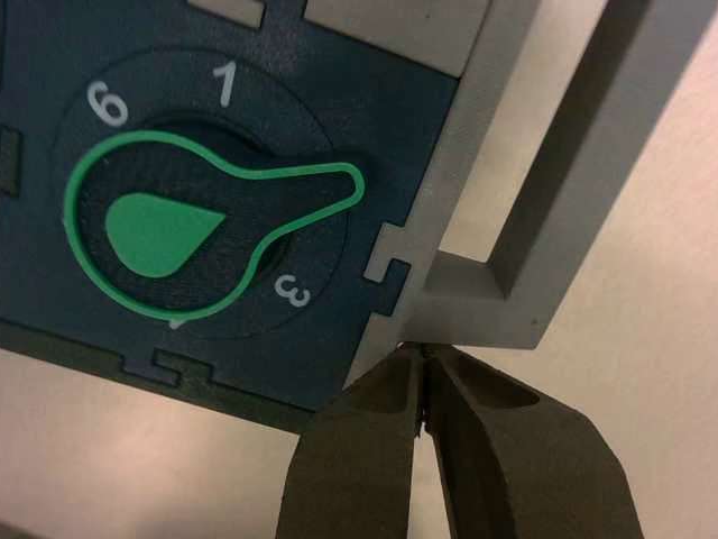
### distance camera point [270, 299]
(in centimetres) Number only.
12.3

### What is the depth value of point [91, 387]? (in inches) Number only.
10.1

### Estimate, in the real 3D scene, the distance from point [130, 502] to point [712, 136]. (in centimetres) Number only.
35.1

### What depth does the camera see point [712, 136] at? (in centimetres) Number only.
18.9

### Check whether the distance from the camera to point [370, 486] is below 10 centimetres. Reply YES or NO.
YES

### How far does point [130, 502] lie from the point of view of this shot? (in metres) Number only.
0.282

